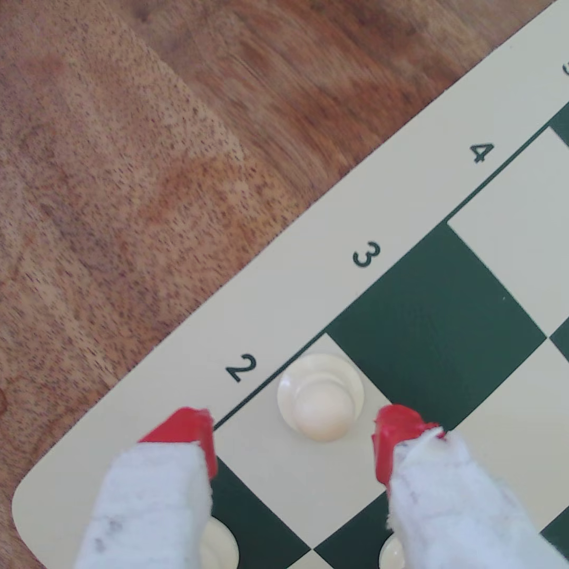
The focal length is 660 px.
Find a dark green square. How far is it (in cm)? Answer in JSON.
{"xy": [434, 328], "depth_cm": 14.2}
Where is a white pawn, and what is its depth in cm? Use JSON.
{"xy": [319, 396], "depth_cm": 13.3}
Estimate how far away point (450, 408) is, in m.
0.14
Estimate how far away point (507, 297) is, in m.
0.14
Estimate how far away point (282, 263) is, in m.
0.14
